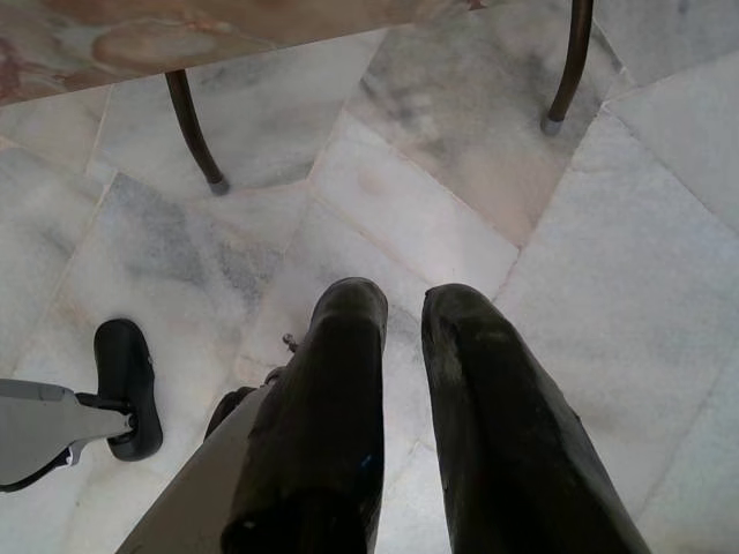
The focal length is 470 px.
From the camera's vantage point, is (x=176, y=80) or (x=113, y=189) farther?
(x=113, y=189)

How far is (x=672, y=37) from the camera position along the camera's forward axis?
24.54 inches

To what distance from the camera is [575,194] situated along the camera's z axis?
2.052 feet

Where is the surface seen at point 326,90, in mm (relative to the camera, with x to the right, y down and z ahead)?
(-53, -247, 634)

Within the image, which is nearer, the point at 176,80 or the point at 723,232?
the point at 176,80

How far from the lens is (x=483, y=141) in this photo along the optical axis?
62.8 centimetres

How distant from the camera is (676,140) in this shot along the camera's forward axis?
0.624m

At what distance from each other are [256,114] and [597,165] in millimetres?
470

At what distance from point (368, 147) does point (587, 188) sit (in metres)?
0.303

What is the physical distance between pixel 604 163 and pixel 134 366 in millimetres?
693

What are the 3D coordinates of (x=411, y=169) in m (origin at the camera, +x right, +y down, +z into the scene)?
(0.064, -0.138, 0.631)

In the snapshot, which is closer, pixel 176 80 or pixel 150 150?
pixel 176 80

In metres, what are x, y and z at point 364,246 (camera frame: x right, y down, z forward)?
(-0.001, -0.033, 0.631)

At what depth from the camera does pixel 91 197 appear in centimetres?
63.5

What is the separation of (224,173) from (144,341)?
255 millimetres

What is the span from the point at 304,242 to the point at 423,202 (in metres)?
0.171

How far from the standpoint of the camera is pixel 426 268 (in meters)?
0.630

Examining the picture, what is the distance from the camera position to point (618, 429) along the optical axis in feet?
2.071

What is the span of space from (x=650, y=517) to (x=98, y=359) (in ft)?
2.585

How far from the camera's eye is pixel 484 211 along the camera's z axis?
2.060 ft

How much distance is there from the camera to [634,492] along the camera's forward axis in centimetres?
63.3
